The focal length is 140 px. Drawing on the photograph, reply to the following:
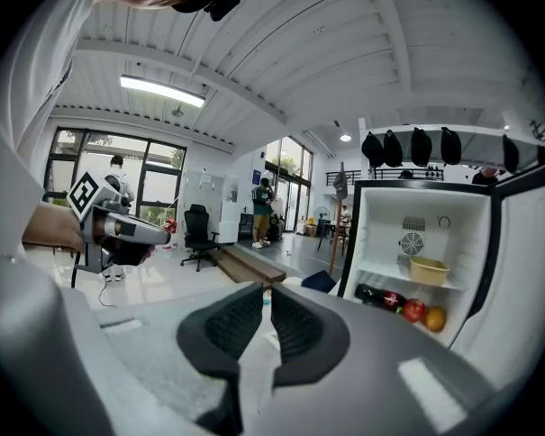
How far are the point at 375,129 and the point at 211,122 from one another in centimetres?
292.0

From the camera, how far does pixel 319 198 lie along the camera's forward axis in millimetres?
6132

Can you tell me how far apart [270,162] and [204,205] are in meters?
2.764

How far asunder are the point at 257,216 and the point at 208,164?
1820mm

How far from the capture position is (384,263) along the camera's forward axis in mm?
425

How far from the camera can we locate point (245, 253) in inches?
109.10

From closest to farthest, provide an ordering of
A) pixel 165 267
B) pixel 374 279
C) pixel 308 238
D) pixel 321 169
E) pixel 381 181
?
pixel 381 181 → pixel 374 279 → pixel 165 267 → pixel 308 238 → pixel 321 169

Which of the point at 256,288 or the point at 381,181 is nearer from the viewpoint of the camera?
the point at 256,288

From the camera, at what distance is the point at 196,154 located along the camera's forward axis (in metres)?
2.859

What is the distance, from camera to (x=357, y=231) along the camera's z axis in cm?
36.0

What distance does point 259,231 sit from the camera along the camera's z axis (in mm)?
3224

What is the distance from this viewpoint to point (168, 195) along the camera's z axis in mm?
2706

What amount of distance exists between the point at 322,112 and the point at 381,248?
7.018 feet

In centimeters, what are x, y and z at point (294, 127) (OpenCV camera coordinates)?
(38.9, -157.9, 208.8)

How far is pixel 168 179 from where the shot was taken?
267.7cm

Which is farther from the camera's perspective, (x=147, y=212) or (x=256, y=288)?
(x=147, y=212)

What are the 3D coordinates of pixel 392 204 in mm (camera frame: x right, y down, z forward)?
(436, -44, 402)

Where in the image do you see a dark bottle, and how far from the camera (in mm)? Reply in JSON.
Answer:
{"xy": [378, 297], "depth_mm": 392}
